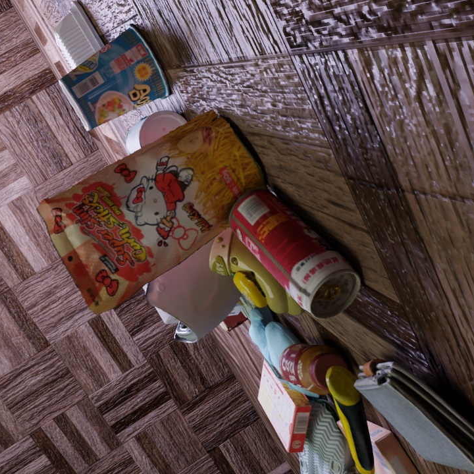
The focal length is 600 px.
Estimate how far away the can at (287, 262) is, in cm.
52.9
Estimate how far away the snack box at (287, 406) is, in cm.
93.8
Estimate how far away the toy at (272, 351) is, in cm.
91.0
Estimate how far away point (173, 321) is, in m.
0.97
